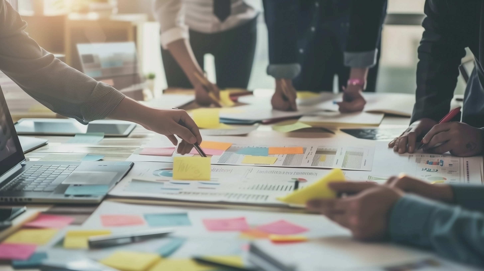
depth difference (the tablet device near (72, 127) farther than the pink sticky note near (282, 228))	56 centimetres.
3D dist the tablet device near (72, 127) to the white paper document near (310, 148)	54 centimetres.
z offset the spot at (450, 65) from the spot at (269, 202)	36 centimetres.
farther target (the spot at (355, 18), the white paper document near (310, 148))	The spot at (355, 18).
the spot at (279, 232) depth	98 centimetres.
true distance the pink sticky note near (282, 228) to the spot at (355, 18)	85 centimetres.
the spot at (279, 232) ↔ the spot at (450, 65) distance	65 centimetres.
